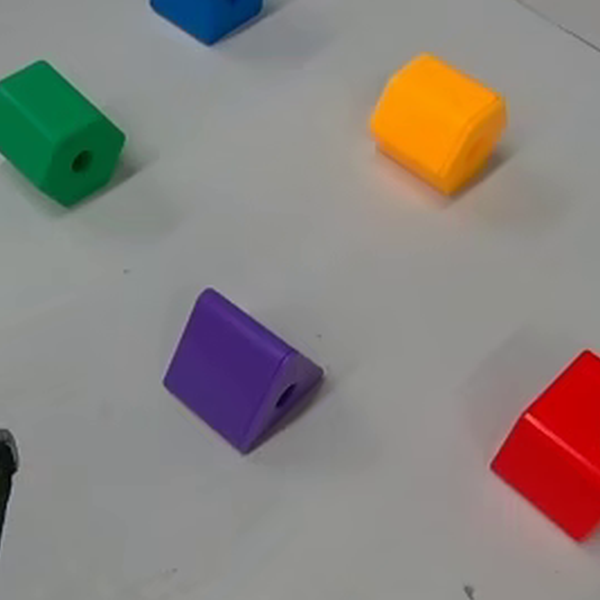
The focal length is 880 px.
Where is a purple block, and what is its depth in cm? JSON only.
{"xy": [239, 376], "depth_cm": 21.1}
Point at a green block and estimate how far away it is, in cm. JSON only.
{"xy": [55, 135], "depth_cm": 24.1}
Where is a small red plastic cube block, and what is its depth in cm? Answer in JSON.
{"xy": [553, 459], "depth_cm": 20.3}
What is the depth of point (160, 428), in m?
0.224
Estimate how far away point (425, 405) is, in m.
0.230
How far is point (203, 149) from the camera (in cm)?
27.7
